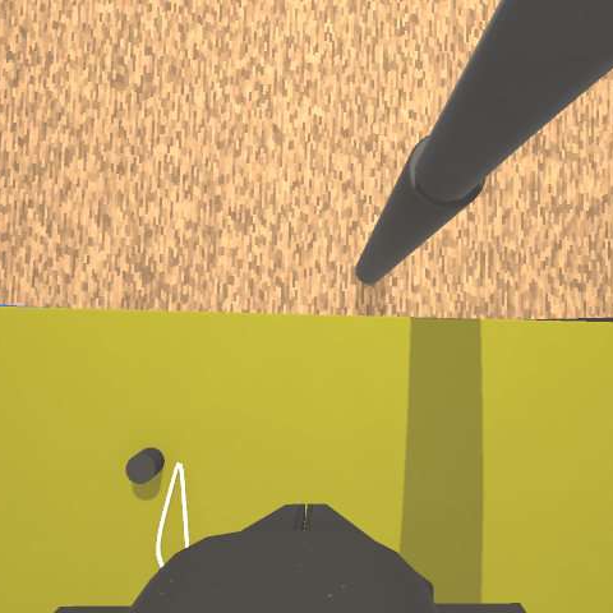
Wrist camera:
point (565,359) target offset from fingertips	right: 0.28 m, up: 0.03 m and forward: 0.30 m
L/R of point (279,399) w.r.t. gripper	left
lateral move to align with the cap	left: 0.19 m
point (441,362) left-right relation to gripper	right
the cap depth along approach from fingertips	0.27 m
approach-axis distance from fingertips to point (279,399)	0.30 m
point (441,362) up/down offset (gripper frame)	up: 0.03 m
